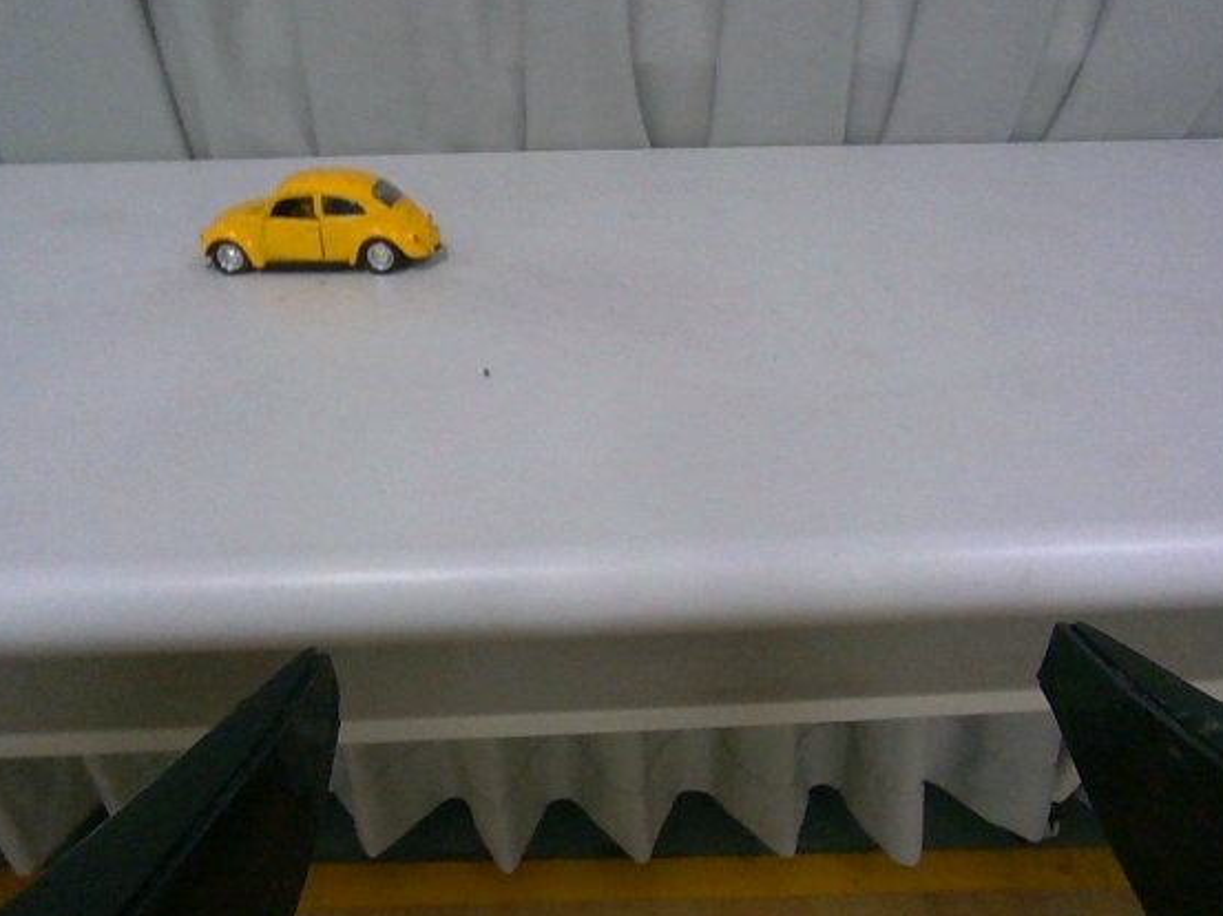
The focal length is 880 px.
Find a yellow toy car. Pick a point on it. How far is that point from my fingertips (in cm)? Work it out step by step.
Where the fingertips would meet: pixel (651, 655), depth ≈ 10.0 cm
Yellow toy car: pixel (328, 215), depth ≈ 45.5 cm
Forward = object depth − fingertip depth = 45.5 − 10.0 = 35.5 cm
Right of the fingertips ≈ -14.0 cm
Down from the fingertips ≈ -14.8 cm
Distance = √(forward² + right² + down²) = √(35.5² + (-14.0)² + (-14.8)²) = 40.9 cm
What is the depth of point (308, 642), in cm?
25.7
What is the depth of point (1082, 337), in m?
0.393
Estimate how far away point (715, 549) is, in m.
0.265
